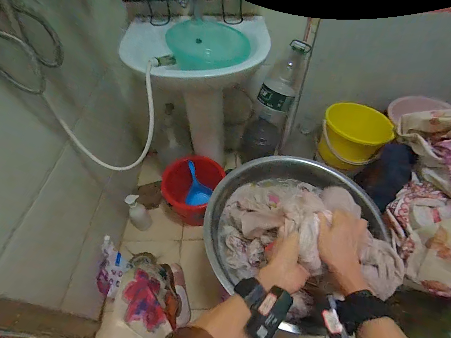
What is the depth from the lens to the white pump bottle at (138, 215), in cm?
107.1
